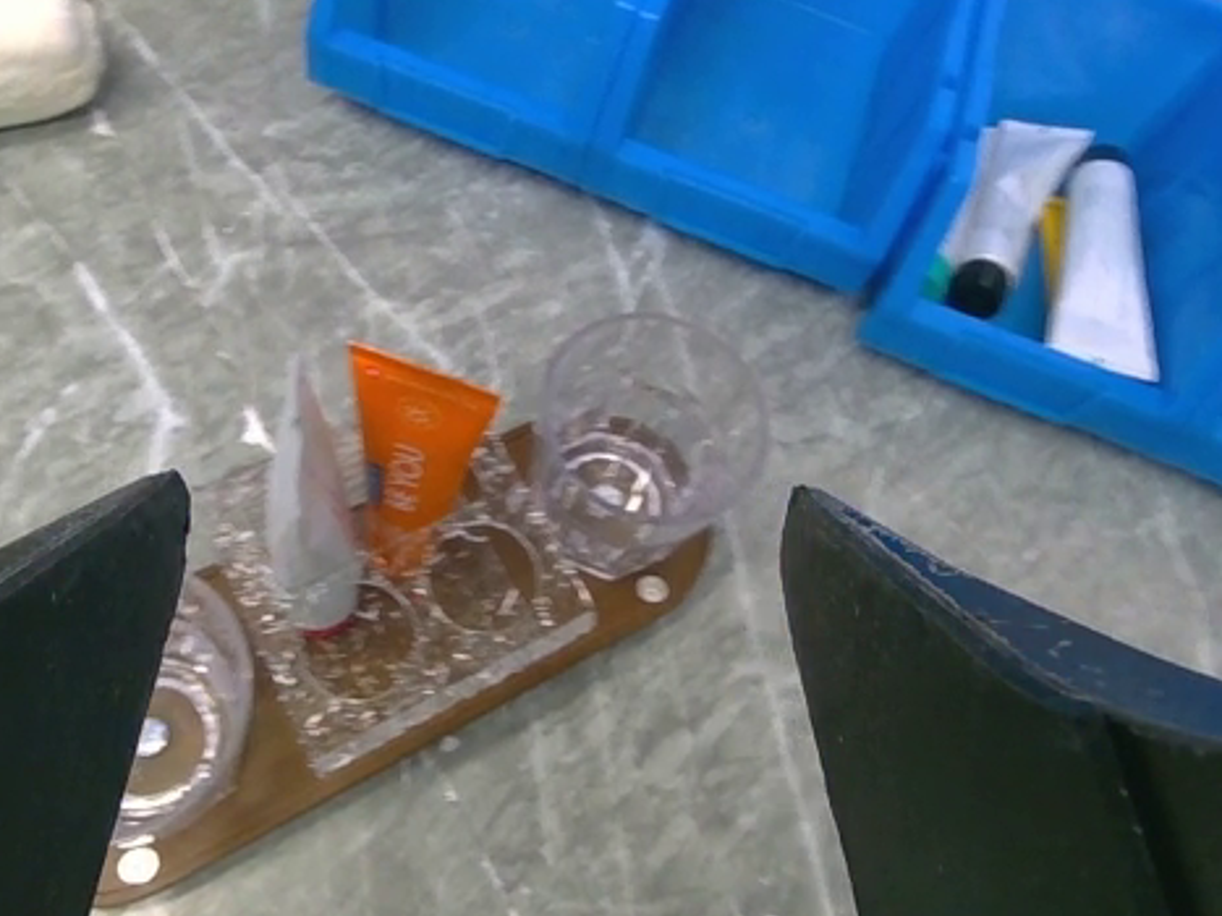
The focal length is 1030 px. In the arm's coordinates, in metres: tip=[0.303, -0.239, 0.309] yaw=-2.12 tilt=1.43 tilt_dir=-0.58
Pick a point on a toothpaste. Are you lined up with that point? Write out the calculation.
Toothpaste: pixel (417, 454)
Where the gripper would land, going straight down: (384, 814)
Error right in the picture ≈ -0.004 m
Error up in the picture ≈ 0.085 m
Picture right, in the arm's axes = (cos(yaw), sin(yaw)) = (cos(-2.12), sin(-2.12)) = (-0.522, -0.853)
Picture up, in the arm's axes = (-sin(yaw), cos(yaw)) = (0.853, -0.522)
Move = error right · picture right + error up · picture up = -0.004 · (-0.522, -0.853) + 0.085 · (0.853, -0.522) = (0.075, -0.041) m
New position = tip + move = (0.303, -0.239) + (0.075, -0.041) = (0.378, -0.280) m
Length of the move = √(0.075² + (-0.041)²) = 0.085 m
Lined up (within 0.02 m)? 0.085 ≥ 0.02, so no
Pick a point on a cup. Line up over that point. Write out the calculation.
Cup: pixel (650, 438)
Where the gripper would land, going straight down: (384, 814)
Error right in the picture ≈ 0.103 m
Error up in the picture ≈ 0.155 m
Picture right, in the arm's axes = (cos(yaw), sin(yaw)) = (cos(-2.12), sin(-2.12)) = (-0.522, -0.853)
Picture up, in the arm's axes = (-sin(yaw), cos(yaw)) = (0.853, -0.522)
Move = error right · picture right + error up · picture up = 0.103 · (-0.522, -0.853) + 0.155 · (0.853, -0.522) = (0.078, -0.169) m
New position = tip + move = (0.303, -0.239) + (0.078, -0.169) = (0.381, -0.408) m
Length of the move = √(0.078² + (-0.169)²) = 0.186 m
Lined up to begin with (within 0.02 m)? 0.186 ≥ 0.02, so no
